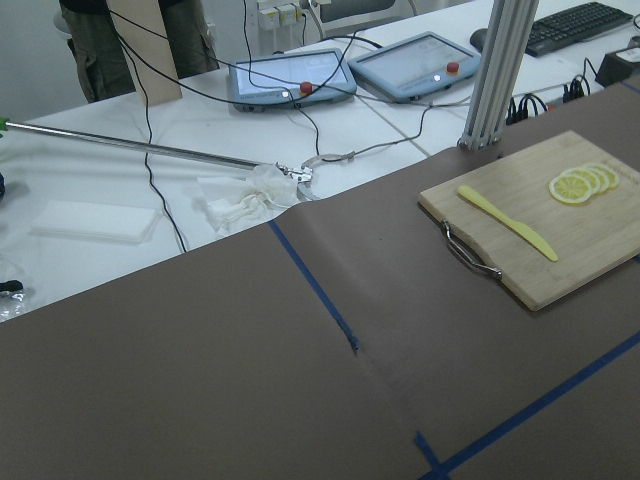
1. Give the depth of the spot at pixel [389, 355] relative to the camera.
I'd estimate 53.2cm.
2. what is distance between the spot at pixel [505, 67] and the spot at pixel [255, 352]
Just about 54.9cm.
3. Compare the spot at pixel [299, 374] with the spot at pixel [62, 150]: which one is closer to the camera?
The spot at pixel [299, 374] sits closer.
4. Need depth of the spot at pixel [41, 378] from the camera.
That's 51.9cm.
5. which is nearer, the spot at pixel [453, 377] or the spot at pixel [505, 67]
Should be the spot at pixel [453, 377].
